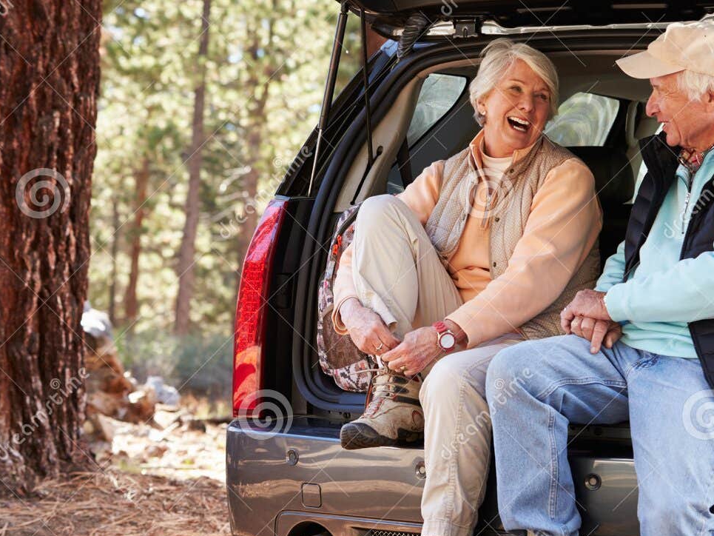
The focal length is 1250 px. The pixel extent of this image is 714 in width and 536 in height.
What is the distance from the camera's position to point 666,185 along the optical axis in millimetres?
3166

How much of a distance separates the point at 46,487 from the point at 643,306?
3.62 m

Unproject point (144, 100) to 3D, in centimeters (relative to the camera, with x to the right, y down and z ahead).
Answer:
(-308, -243, 1836)

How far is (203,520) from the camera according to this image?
5671mm

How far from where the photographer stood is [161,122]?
18546 millimetres

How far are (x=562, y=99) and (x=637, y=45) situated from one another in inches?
25.7

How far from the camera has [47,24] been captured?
19.1 feet

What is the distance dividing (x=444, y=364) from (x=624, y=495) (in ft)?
1.82

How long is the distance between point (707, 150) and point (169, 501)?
3660mm

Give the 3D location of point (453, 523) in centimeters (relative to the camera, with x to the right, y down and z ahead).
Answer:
(23, 60, 290)

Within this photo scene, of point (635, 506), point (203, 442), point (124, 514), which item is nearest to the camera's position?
point (635, 506)

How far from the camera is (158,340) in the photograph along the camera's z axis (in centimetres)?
1664

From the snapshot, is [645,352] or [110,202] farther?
[110,202]

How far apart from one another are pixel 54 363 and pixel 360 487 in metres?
3.12

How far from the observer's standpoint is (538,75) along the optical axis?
3564mm

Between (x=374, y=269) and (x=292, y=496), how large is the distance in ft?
2.09

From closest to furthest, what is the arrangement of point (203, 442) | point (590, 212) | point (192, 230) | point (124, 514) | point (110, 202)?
point (590, 212) → point (124, 514) → point (203, 442) → point (192, 230) → point (110, 202)

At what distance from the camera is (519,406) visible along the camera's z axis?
2888 millimetres

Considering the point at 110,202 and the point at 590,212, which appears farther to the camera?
the point at 110,202

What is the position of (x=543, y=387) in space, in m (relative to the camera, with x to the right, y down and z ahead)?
(0.44, 0.28, 2.92)

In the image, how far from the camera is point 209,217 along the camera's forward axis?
25.5 m

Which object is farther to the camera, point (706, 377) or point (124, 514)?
point (124, 514)

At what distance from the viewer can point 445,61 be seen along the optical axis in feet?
12.2
